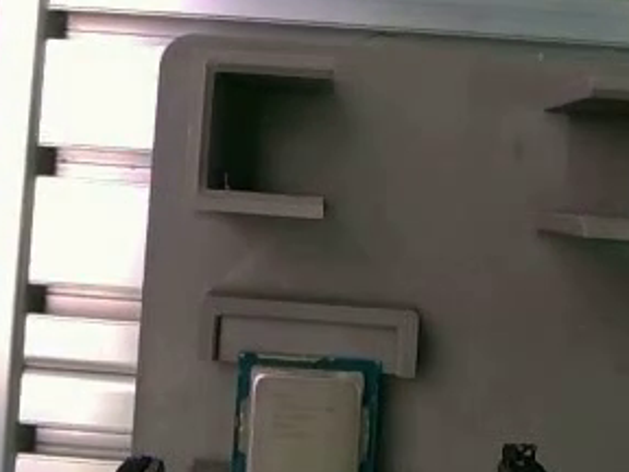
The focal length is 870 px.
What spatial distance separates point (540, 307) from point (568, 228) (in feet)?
0.12

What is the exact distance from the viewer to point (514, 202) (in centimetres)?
24.3

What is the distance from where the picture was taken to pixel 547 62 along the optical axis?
0.792 ft

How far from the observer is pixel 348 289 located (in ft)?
0.80

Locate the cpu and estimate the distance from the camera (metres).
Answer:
(306, 425), 0.232 metres

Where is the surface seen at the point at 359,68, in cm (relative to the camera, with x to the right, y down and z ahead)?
(1.2, -4.7, 24.0)

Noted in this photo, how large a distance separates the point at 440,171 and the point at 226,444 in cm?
9.6

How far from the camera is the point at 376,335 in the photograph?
23.5 centimetres

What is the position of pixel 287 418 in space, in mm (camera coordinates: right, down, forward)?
(-7, 47, 231)

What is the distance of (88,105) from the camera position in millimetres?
246

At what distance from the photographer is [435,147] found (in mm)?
242

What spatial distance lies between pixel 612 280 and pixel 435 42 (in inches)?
3.27

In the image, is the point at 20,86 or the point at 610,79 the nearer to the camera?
the point at 610,79

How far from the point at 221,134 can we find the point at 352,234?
0.163 feet

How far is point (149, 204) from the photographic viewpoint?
0.24 m

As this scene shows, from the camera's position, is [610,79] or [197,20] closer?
[610,79]

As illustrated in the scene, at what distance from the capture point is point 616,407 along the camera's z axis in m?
0.25
